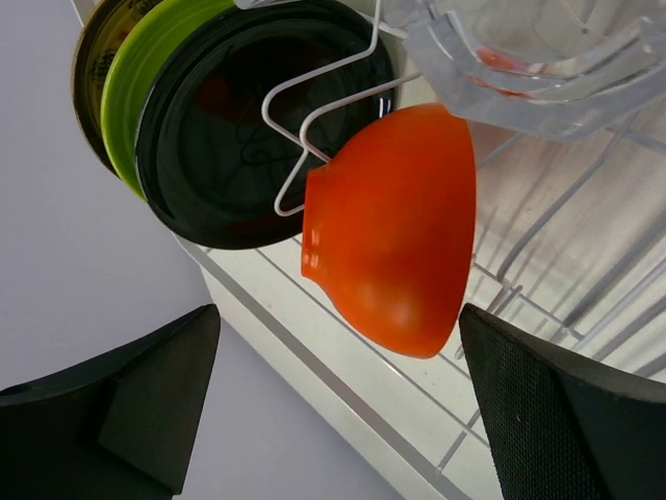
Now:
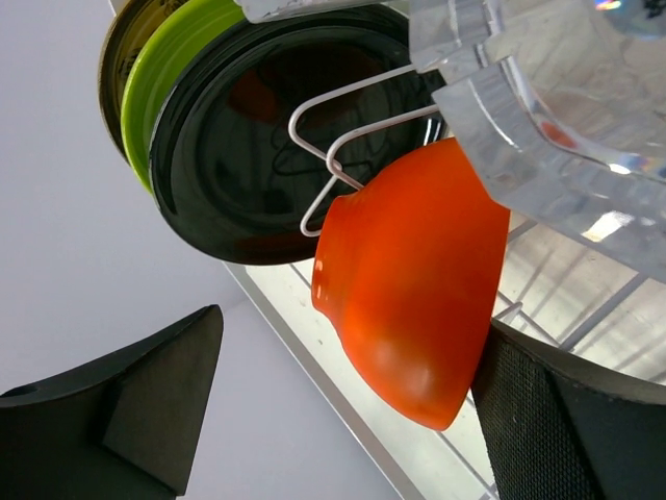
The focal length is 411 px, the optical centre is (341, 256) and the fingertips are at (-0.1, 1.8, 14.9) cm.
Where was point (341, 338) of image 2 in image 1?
[332, 299]
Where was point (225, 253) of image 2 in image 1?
[211, 240]
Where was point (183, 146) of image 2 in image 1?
[166, 139]
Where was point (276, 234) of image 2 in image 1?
[252, 219]
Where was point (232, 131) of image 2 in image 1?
[204, 127]
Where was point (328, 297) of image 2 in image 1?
[317, 263]
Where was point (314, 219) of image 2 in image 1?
[286, 201]
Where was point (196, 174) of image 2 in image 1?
[179, 165]
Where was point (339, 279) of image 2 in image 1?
[327, 244]
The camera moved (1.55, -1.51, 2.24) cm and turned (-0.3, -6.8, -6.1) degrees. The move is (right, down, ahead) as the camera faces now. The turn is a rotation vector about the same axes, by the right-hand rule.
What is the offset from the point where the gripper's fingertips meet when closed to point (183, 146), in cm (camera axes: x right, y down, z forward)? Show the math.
Match in image 1: (166, 139)
Lens distortion: small
With the camera's turn undone = (166, 139) rotated by (0.3, 6.8, 6.1) degrees = (234, 127)
Shift in x = 234 - 183 = 51 px
Pixels from centre = 234 - 341 = -107 px
Depth = (focal length · move right - pixels from centre · move ahead) / shift = (411 · 1.55 - (-107) · 2.24) / 51 = (637.05 - (-239.68)) / 51 = 876.73 / 51 = 17.2 cm
Right of the camera = (x - centre x) · depth / focal length = (183 - 341) · 17.2 / 411 = -6.6 cm
Down from the camera = (y - centre y) · depth / focal length = (146 - 256) · 17.2 / 411 = -4.6 cm
From the fingertips = (right, down, depth) - fingertips = (-6.6, -4.6, 17.2) - (-0.1, 1.8, 14.9) = (-6.5, -6.4, 2.3) cm
Between the fingers? no
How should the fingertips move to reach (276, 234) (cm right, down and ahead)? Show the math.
Match in image 1: (252, 219)
Lens distortion: small
With the camera's turn undone = (252, 219) rotated by (0.3, 6.8, 6.1) degrees = (306, 211)
Shift in x = 306 - 276 = 30 px
Pixels from centre = 306 - 341 = -35 px
Depth = (focal length · move right - pixels from centre · move ahead) / shift = (411 · 1.55 - (-35) · 2.24) / 30 = (637.05 - (-78.4)) / 30 = 715.45 / 30 = 23.8 cm
Right of the camera = (x - centre x) · depth / focal length = (276 - 341) · 23.8 / 411 = -3.8 cm
Down from the camera = (y - centre y) · depth / focal length = (234 - 256) · 23.8 / 411 = -1.3 cm
From the fingertips = (right, down, depth) - fingertips = (-3.8, -1.3, 23.8) - (-0.1, 1.8, 14.9) = (-3.7, -3.1, 8.9) cm
Between the fingers? no
